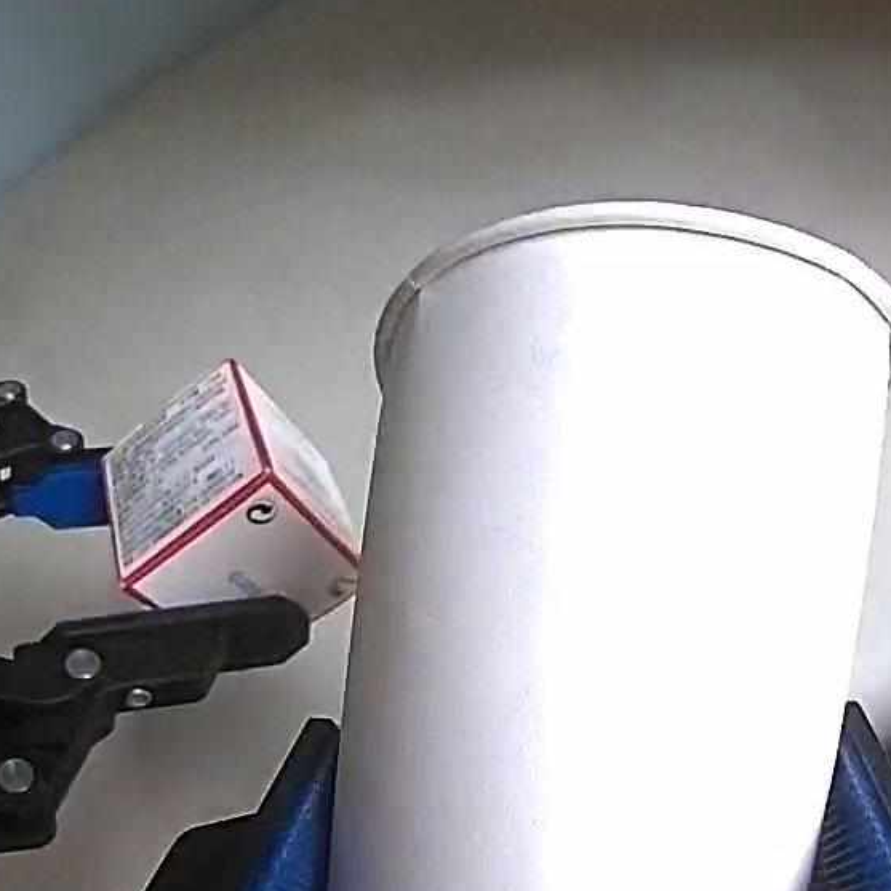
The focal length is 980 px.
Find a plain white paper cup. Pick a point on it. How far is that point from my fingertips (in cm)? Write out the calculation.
Where the fingertips would meet: at (588, 759), depth ~ 12.9 cm
Plain white paper cup: at (615, 635), depth ~ 9.5 cm
Ahead = object depth - fingertip depth = 9.5 - 12.9 = -3.4 cm
Right of the fingertips ~ 0.2 cm
Down from the fingertips ~ -2.2 cm
Distance = sqrt(ahead**2 + right**2 + down**2) = sqrt((-3.4)**2 + 0.2**2 + (-2.2)**2) = 4.1 cm
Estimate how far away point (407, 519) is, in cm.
10.7
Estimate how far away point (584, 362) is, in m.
0.10
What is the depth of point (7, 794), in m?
0.13
